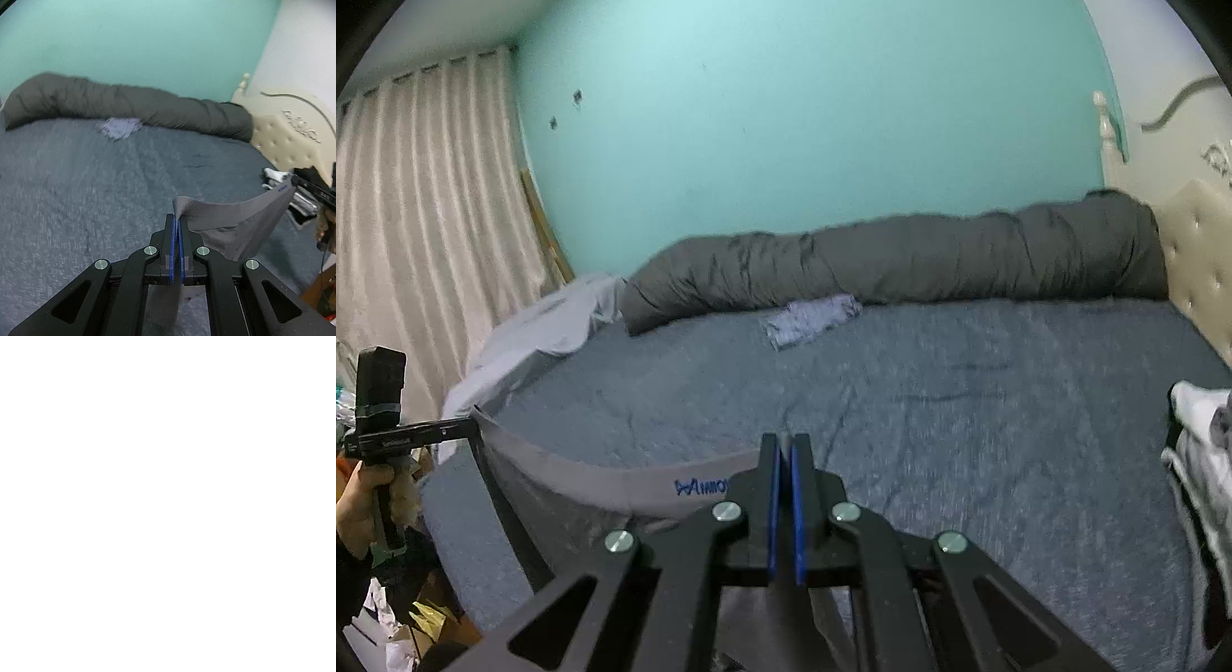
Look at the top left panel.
what's the real distance the cream tufted headboard at (286,139) to the bed at (71,194)
Give it in millimeters. A rough figure will do.
1237 mm
Camera distance of the bed at (71,194)? Give it in millimeters. A rough figure will do.
409 mm
How far away does the cream tufted headboard at (286,139) sit from the point where this was shot? Give it in millimeters. A rough figure will do.
884 mm
How much depth separates pixel (81,195) from pixel (150,85)? Give it in millimeters. A rough figure will do.
649 mm
Camera distance of pixel (118,142)? Give it in millimeters. A rough figure will do.
698 mm
